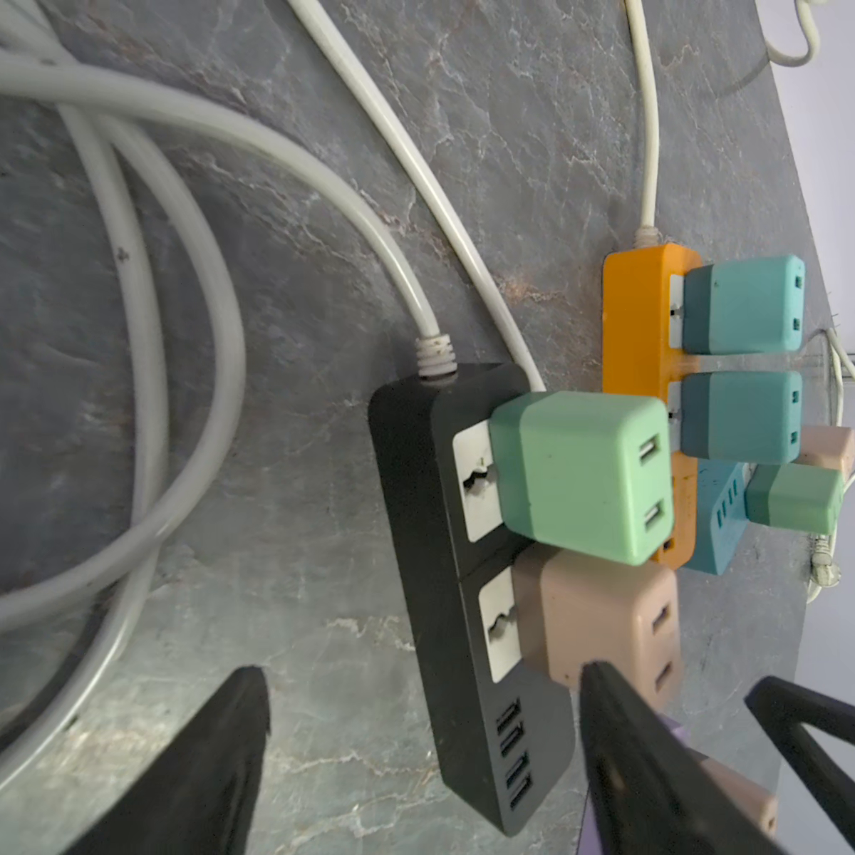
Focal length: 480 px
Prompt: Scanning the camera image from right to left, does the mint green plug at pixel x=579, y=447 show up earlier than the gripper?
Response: yes

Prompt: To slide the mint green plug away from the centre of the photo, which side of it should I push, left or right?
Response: left

